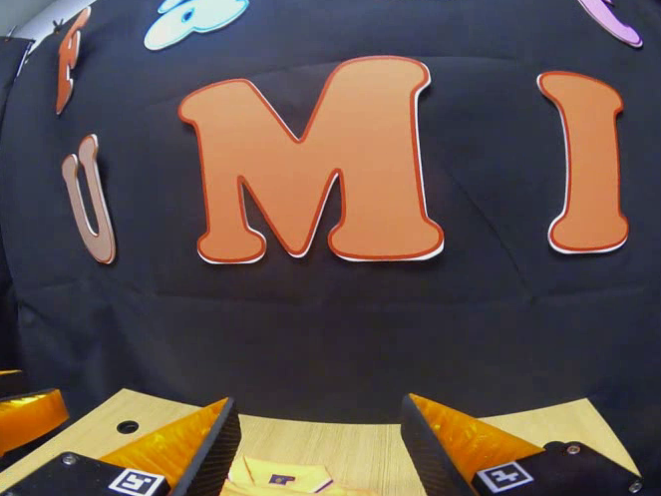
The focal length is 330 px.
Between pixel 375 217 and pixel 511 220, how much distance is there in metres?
0.184

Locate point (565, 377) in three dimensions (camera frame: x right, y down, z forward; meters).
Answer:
(0.447, 0.262, 0.434)

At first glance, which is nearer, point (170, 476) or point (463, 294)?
point (170, 476)

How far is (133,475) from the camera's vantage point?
57 millimetres

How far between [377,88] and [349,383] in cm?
51.5

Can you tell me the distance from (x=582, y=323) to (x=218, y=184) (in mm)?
623

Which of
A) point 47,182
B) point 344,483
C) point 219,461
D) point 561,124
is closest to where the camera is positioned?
point 219,461

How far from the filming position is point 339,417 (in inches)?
21.52

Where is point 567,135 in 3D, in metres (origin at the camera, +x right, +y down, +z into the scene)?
(0.324, -0.178, 0.323)

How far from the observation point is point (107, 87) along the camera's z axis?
42.9 centimetres

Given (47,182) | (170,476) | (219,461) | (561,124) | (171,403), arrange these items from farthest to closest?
(171,403), (47,182), (561,124), (219,461), (170,476)

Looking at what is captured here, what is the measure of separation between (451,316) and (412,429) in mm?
347

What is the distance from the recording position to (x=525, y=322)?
0.416 meters

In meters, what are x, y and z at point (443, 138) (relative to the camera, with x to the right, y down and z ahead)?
(0.141, -0.155, 0.362)

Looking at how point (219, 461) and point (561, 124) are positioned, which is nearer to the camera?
point (219, 461)

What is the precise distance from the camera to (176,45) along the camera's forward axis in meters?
0.385

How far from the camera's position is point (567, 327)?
40.5 centimetres

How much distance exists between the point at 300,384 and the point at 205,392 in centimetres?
23.3

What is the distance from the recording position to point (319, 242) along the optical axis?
0.429 meters

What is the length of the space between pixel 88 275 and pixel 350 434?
0.656 m

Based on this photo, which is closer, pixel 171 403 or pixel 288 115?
pixel 288 115

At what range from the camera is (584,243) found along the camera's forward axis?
0.359 metres

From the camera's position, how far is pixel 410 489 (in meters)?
0.346
